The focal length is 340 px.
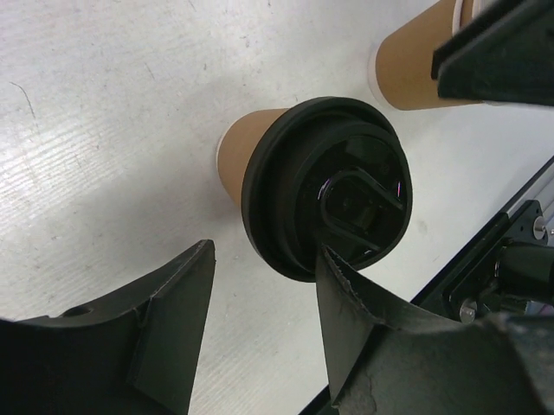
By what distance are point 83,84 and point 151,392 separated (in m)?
0.181

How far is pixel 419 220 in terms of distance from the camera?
1.086 feet

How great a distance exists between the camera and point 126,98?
0.204 m

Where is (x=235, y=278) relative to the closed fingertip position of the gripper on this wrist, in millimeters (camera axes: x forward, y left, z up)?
(95, 23, -31)

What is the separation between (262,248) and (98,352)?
92 mm

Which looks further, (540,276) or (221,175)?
(540,276)

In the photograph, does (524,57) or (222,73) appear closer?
(524,57)

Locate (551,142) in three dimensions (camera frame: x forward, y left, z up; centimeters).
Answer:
(44.2, -36.4, 9.1)

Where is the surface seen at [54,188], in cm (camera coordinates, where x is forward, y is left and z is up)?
(19.0, 12.4, 1.3)

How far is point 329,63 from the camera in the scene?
271 millimetres

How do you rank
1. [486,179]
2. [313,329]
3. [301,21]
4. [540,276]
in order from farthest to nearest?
[486,179] → [540,276] → [313,329] → [301,21]

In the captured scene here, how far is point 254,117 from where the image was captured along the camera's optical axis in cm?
20.8

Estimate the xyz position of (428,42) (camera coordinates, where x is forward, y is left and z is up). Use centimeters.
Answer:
(22.4, -10.2, 11.2)

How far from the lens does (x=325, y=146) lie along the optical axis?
134 millimetres

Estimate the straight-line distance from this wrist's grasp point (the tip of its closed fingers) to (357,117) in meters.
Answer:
0.074

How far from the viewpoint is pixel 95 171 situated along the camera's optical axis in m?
0.199

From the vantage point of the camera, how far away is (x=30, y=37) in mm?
180

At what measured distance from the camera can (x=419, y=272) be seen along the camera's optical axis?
13.23 inches

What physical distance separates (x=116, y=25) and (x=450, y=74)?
185mm

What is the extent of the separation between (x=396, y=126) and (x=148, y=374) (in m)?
0.293

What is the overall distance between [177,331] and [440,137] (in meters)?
0.326

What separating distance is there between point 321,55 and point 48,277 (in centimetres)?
24.2

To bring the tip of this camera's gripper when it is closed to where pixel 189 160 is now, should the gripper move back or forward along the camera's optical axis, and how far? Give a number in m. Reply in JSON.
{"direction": "forward", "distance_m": 0.074}

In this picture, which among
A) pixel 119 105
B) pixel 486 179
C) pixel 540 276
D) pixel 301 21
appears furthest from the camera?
pixel 486 179

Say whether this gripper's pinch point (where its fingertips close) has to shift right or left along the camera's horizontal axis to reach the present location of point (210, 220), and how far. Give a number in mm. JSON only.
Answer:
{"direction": "left", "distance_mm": 39}

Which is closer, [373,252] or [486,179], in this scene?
[373,252]

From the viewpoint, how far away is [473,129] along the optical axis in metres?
0.362
